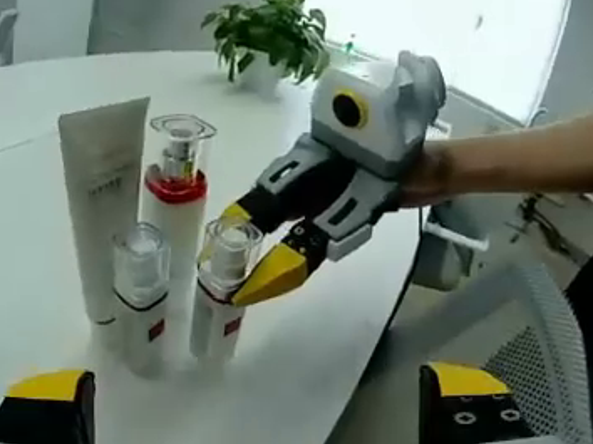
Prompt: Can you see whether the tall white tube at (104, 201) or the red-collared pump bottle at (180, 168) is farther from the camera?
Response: The red-collared pump bottle

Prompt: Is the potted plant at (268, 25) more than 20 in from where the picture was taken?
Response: Yes

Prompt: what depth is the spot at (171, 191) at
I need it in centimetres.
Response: 22.0 cm

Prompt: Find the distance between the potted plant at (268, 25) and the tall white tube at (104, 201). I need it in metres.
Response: 0.880 m

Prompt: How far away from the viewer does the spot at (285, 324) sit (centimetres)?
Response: 32.5 cm

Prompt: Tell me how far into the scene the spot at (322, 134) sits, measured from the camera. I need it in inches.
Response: 10.0 in

